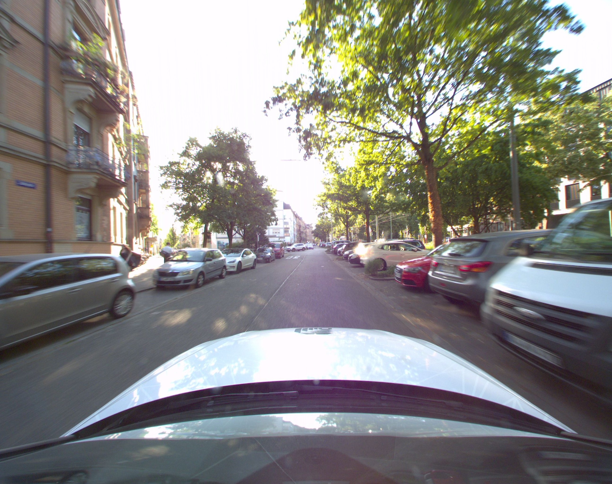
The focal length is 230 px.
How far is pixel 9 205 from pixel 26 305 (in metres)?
6.97

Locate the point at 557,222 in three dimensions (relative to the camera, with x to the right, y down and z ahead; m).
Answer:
(3.22, -0.24, 2.99)

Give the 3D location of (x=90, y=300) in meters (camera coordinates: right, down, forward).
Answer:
(-4.30, 1.15, 4.46)

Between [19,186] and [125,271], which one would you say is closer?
[125,271]

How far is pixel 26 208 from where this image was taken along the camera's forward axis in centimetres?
782

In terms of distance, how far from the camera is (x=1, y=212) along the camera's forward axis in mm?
7198

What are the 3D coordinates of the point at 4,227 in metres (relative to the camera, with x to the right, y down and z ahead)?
(-9.65, -0.41, 7.23)

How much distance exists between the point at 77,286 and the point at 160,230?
48.8m

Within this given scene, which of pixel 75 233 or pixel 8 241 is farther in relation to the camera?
pixel 75 233

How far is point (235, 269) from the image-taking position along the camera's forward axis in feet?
42.1

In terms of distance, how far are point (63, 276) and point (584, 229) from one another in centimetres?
819

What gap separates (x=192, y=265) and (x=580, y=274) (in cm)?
952

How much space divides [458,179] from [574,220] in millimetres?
13456

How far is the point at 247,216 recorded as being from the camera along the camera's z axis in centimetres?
2697

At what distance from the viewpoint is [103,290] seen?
4688mm

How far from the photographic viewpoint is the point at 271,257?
22642 millimetres

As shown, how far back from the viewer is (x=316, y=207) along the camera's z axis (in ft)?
114

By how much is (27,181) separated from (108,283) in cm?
680

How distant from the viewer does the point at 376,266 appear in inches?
377

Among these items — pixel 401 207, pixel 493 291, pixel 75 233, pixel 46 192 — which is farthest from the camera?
pixel 401 207

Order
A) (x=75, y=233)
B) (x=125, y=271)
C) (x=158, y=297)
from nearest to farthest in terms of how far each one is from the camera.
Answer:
(x=125, y=271) → (x=158, y=297) → (x=75, y=233)

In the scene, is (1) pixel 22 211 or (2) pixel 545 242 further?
(1) pixel 22 211

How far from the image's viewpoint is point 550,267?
2320 millimetres
